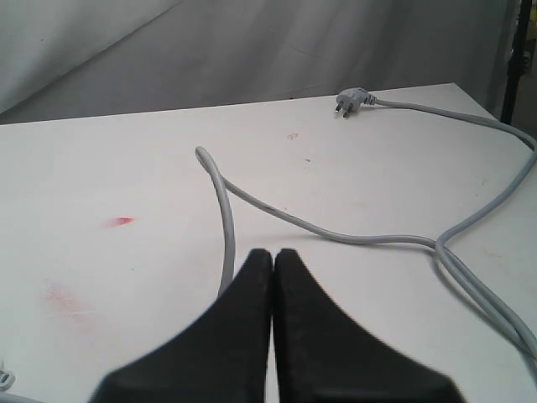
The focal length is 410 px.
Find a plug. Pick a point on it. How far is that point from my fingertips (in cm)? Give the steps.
Where the fingertips would meet: at (272, 299), depth ~ 12.0 cm
Plug: at (350, 102), depth ~ 60.5 cm
Ahead = object depth - fingertip depth = 60.5 - 12.0 = 48.5 cm
Right of the fingertips ~ 11.9 cm
Down from the fingertips ~ -15.2 cm
Total distance = sqrt(ahead**2 + right**2 + down**2) = sqrt(48.5**2 + 11.9**2 + (-15.2)**2) = 52.2 cm
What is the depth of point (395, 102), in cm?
62.6
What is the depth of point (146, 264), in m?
0.39
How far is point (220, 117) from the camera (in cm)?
64.5
